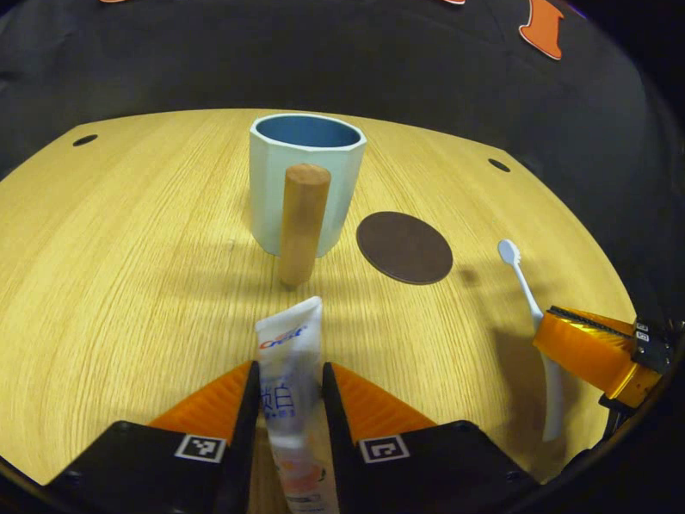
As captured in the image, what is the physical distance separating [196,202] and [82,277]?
5.87 inches

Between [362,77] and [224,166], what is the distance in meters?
0.383

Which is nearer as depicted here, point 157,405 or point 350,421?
point 350,421

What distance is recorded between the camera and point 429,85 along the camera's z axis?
47.6 centimetres

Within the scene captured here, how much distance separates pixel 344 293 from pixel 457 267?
0.126 meters

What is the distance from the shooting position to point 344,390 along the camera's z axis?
0.377 feet

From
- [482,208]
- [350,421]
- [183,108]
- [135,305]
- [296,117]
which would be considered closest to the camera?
[350,421]

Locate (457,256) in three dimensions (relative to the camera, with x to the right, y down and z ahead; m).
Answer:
(0.122, -0.001, 0.272)

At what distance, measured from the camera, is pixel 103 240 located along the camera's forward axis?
0.190 meters

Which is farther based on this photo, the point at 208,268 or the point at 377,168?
the point at 377,168

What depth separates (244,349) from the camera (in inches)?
6.44

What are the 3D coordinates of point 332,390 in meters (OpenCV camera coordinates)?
(-0.002, 0.071, 0.117)

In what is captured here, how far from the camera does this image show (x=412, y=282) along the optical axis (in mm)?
231

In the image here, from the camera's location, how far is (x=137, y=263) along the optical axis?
187mm

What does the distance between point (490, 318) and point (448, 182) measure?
0.828 feet

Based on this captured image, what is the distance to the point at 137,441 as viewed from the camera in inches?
1.90

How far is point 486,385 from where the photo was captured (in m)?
0.178

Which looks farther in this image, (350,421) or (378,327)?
(378,327)

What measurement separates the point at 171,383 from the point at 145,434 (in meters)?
0.094

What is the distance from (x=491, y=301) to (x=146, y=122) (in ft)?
2.202

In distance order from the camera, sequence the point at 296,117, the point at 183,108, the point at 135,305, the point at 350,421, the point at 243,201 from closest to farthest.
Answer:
1. the point at 350,421
2. the point at 135,305
3. the point at 296,117
4. the point at 243,201
5. the point at 183,108

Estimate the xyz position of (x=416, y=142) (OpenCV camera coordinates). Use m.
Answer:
(0.156, -0.250, 0.487)

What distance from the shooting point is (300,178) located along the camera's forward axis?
0.431 ft
